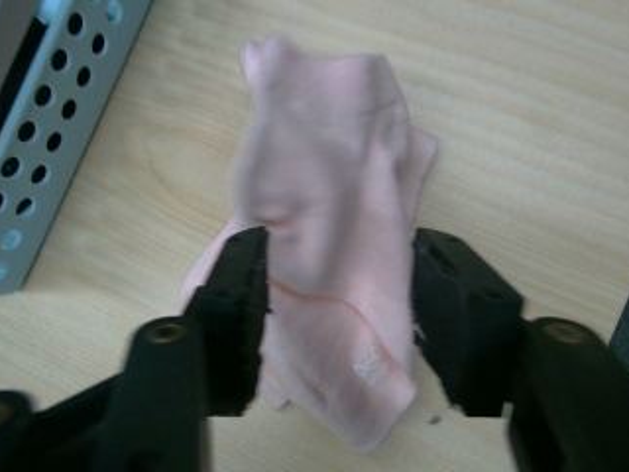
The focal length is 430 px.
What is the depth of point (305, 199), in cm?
16.4
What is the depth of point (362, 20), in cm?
18.6
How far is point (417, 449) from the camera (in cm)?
17.5
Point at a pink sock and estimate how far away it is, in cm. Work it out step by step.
Location: (337, 156)
Edges: (288, 400), (349, 57)
Size in pixels = sqrt((349 - 288)^2 + (400 - 57)^2) = 348 px
Actual size ≈ 13.8 cm
Distance = focal length * actual size / size in pixels = 430 * 13.8 / 348 = 17.1 cm
